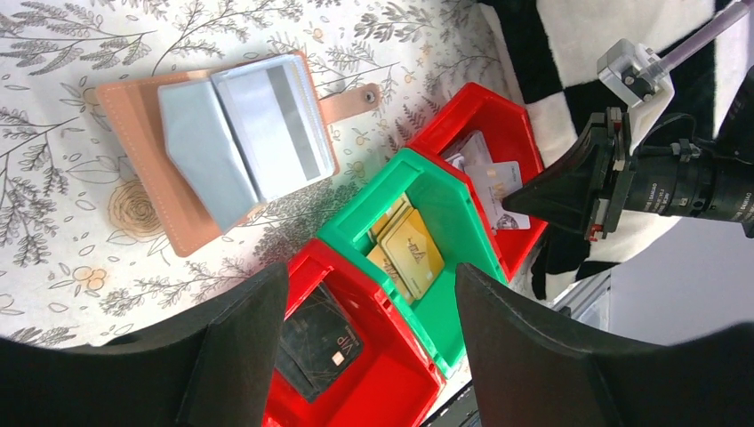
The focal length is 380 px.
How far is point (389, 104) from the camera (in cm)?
37.6
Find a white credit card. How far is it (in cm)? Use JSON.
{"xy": [498, 190], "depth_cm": 39.5}
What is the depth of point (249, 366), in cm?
10.3
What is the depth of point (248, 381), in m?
0.102
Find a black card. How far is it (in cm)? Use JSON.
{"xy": [316, 342], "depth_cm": 32.1}
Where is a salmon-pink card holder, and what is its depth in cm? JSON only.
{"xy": [143, 170], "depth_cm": 21.0}
